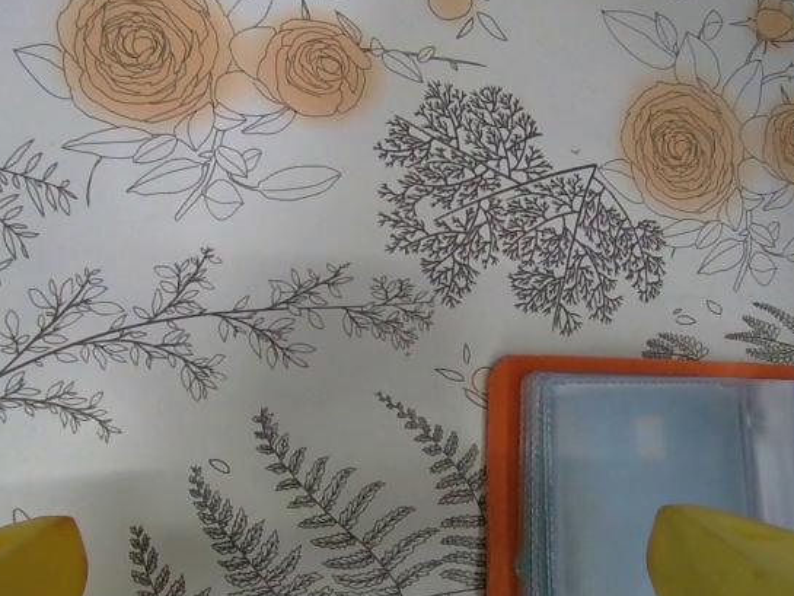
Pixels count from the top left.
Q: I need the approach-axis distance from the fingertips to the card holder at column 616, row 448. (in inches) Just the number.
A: 1.7
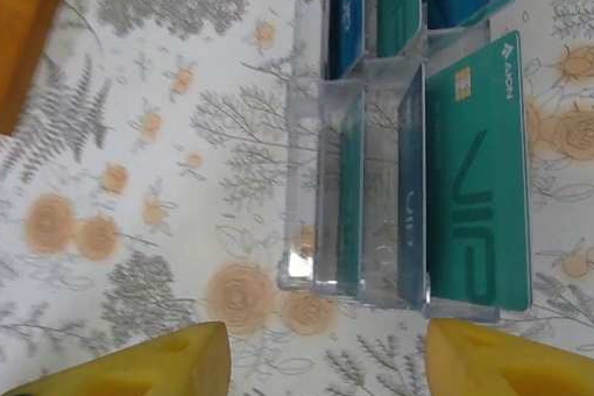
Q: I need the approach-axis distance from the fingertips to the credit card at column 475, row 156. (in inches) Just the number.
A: 2.8
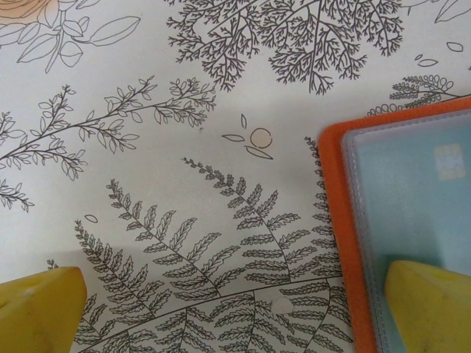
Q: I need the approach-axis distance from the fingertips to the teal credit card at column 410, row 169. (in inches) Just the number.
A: 0.7
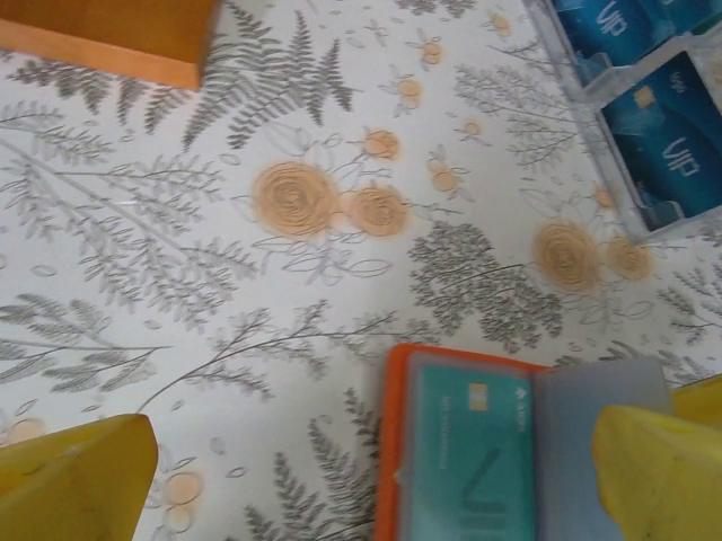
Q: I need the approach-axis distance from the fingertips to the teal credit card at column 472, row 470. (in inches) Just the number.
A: 2.0
